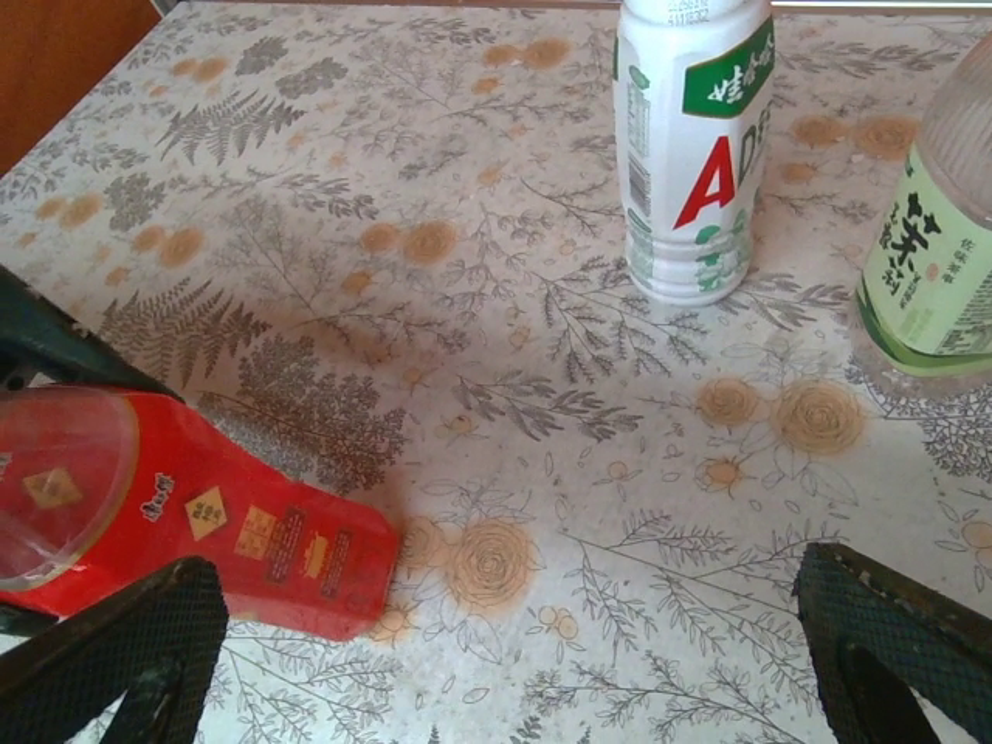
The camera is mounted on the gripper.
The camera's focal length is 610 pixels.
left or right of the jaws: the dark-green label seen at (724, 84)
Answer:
right
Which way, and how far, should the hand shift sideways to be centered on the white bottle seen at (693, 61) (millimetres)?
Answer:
66 to the right
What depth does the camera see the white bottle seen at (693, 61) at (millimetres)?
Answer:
211
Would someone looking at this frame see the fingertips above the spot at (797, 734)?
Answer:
yes
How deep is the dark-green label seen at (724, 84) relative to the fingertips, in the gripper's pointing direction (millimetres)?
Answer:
171
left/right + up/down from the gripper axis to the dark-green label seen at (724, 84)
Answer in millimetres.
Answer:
79 to the right, 69 up
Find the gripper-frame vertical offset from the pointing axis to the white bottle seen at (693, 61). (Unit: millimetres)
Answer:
76 up
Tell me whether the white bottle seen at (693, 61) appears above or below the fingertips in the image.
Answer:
above
